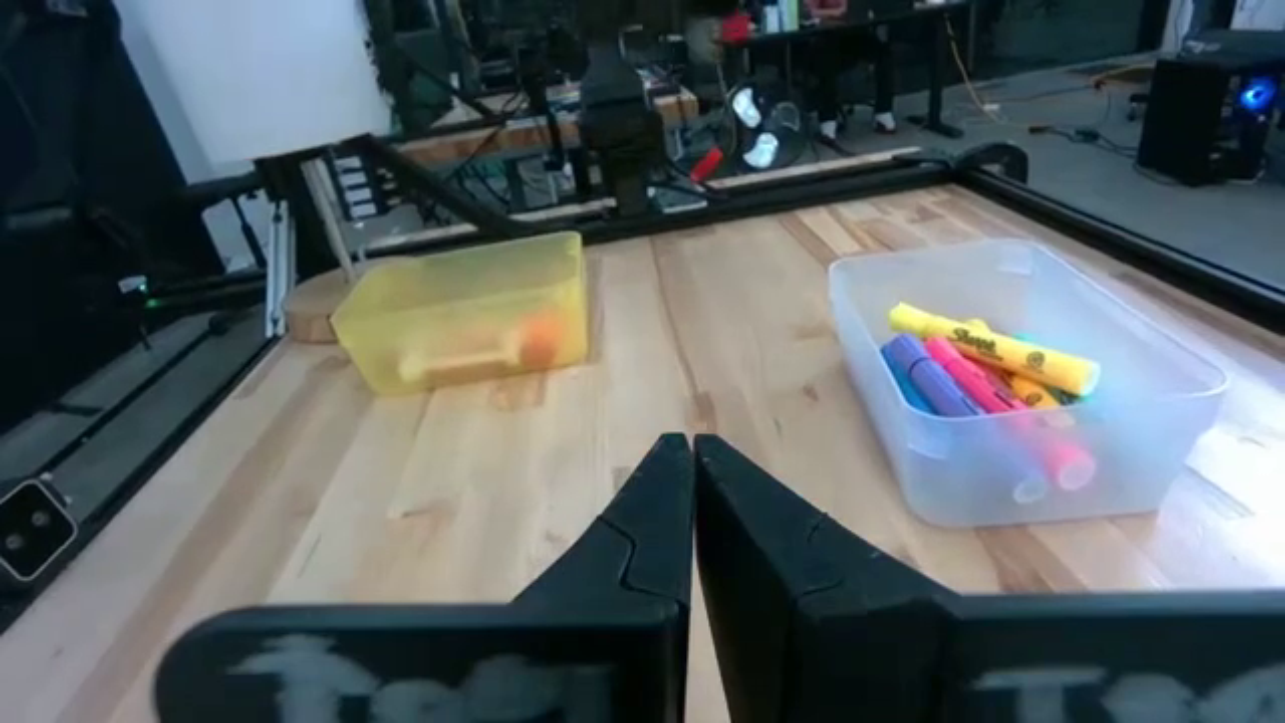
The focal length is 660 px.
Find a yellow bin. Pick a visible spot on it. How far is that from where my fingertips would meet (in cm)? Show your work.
Where the fingertips would meet: at (705, 475), depth ~ 10.9 cm
Yellow bin: at (470, 314), depth ~ 47.7 cm
Ahead = object depth - fingertip depth = 47.7 - 10.9 = 36.8 cm
Right of the fingertips ~ -13.5 cm
Down from the fingertips ~ -5.4 cm
Straight-line distance = sqrt(ahead**2 + right**2 + down**2) = sqrt(36.8**2 + (-13.5)**2 + (-5.4)**2) = 39.6 cm
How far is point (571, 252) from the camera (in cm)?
55.9
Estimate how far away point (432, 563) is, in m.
0.329
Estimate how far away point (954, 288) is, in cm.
42.2
